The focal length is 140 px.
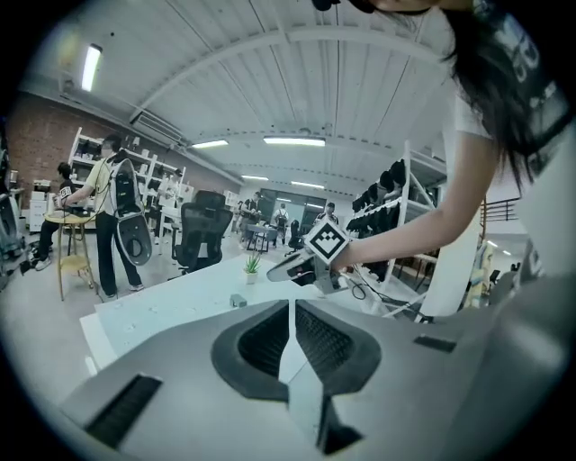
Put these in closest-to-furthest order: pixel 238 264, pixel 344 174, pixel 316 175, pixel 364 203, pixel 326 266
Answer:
pixel 326 266 → pixel 238 264 → pixel 364 203 → pixel 344 174 → pixel 316 175

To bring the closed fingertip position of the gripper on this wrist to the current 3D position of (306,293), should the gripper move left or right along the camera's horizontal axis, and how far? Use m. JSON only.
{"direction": "right", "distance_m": 0.059}

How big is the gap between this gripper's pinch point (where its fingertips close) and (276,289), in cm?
42.4

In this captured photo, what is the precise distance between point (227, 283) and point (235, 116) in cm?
324.8

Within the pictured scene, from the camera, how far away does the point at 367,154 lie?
2.563 m

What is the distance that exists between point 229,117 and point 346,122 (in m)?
2.348

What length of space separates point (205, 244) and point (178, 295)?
113.2 cm

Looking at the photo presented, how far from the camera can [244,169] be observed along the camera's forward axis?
497.9 centimetres

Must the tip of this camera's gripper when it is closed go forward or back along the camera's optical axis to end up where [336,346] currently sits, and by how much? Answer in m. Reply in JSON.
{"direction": "back", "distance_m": 0.052}

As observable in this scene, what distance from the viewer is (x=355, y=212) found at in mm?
2741

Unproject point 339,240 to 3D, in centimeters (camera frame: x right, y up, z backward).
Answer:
(9.7, -1.8, -25.2)

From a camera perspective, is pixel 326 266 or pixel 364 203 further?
pixel 364 203

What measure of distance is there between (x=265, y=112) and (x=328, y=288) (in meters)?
2.971

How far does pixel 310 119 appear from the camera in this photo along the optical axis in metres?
2.022

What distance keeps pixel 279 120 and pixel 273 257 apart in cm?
327.4

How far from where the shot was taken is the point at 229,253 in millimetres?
3122

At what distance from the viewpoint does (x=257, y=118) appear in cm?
223.3

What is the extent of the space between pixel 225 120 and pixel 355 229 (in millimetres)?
3574

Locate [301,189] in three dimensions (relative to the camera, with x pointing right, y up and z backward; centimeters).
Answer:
(44.3, 148.4, -465.9)

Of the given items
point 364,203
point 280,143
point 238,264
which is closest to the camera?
point 238,264

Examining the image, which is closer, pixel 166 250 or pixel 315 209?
pixel 166 250

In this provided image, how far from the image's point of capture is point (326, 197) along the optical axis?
450.7 cm

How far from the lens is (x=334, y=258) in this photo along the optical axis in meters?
0.278

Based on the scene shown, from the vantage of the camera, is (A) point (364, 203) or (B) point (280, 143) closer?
(A) point (364, 203)

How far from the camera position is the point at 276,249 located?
4608mm

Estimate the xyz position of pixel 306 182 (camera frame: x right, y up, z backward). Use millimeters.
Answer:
(588, 1700, -4508)

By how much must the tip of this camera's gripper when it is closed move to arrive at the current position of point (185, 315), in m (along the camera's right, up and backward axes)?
(-0.246, -0.141, -0.128)
